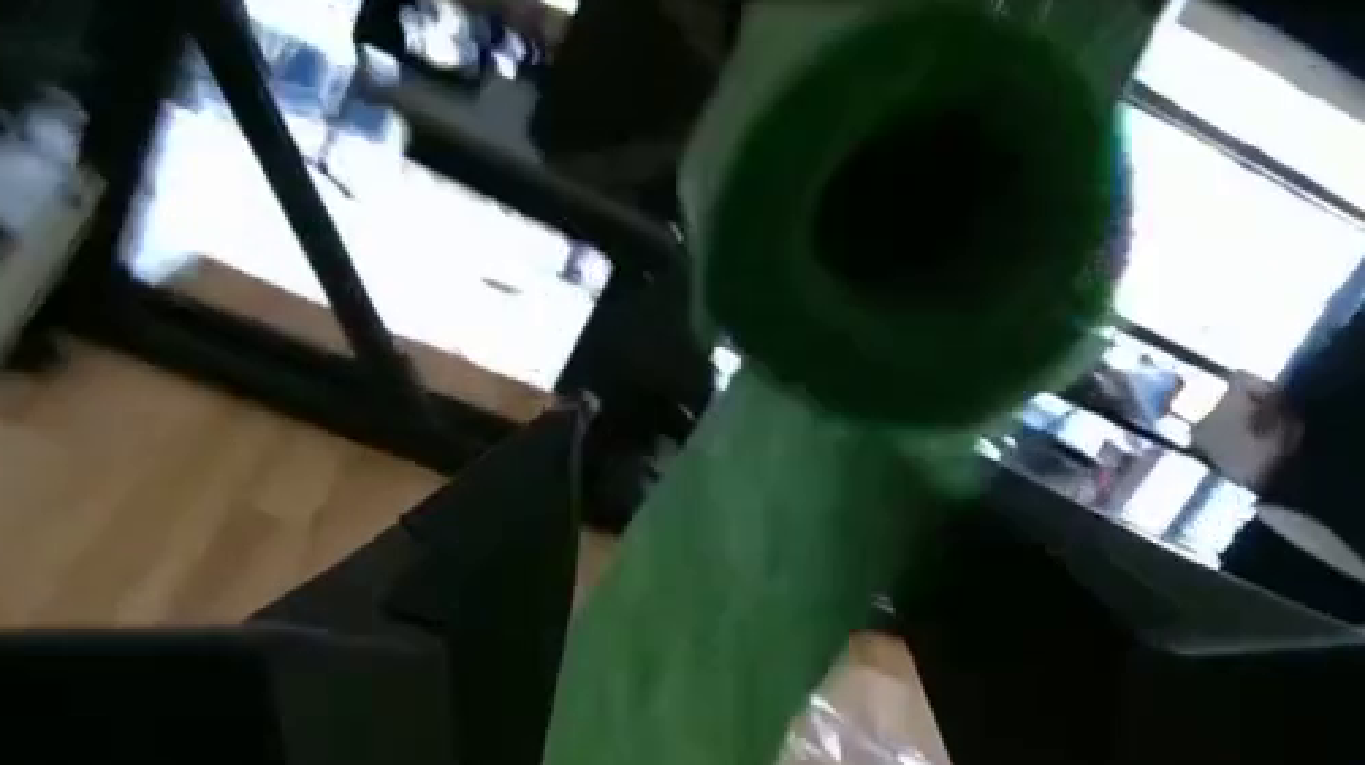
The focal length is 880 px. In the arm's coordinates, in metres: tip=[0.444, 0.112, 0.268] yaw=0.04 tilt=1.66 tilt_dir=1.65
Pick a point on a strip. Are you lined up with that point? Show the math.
Strip: pixel (715, 538)
Where the gripper would land if it went straight down: below the picture
Gap right in the picture: about -0.002 m
Gap up in the picture: about -0.016 m, ignoring height (the point only appears above the landing spot because of the viewpoint)
Picture right, in the arm's axes = (cos(yaw), sin(yaw)) = (cos(0.04), sin(0.04)) = (0.999, 0.040)
Picture up, in the arm's axes = (-sin(yaw), cos(yaw)) = (-0.040, 0.999)
Move = gap right * picture right + gap up * picture up = -0.002 * (0.999, 0.040) + (-0.016) * (-0.040, 0.999) = (-0.001, -0.016) m
New position = tip + move = (0.444, 0.112) + (-0.001, -0.016) = (0.443, 0.096) m
Length of the move = sqrt((-0.001)^2 + (-0.016)^2) = 0.016 m
Lined up (within 0.02 m)? 0.016 < 0.02, so yes
